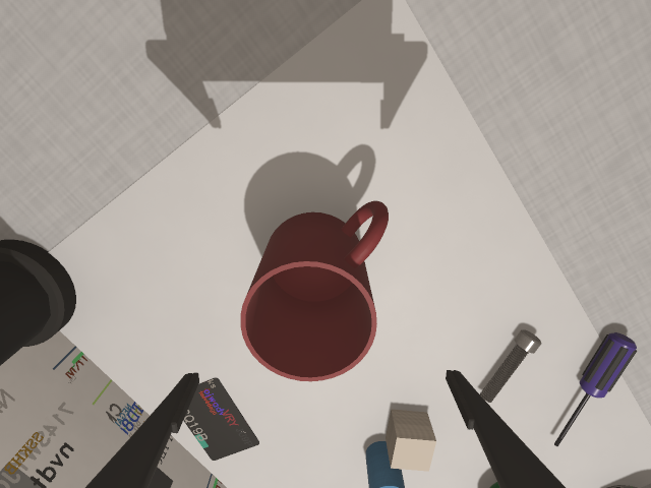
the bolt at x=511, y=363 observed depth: 35.6 centimeters
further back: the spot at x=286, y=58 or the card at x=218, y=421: the card at x=218, y=421
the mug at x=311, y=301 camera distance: 34.7 centimeters
